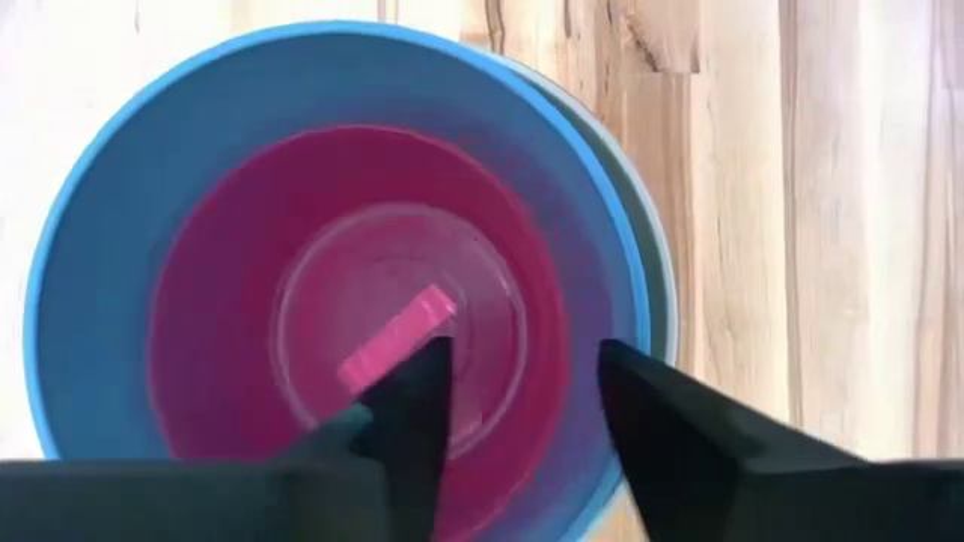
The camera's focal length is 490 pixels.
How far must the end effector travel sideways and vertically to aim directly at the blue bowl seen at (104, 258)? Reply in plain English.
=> 111mm to the left and 16mm up.
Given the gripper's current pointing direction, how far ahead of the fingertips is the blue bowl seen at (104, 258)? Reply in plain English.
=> I'd say 24mm.
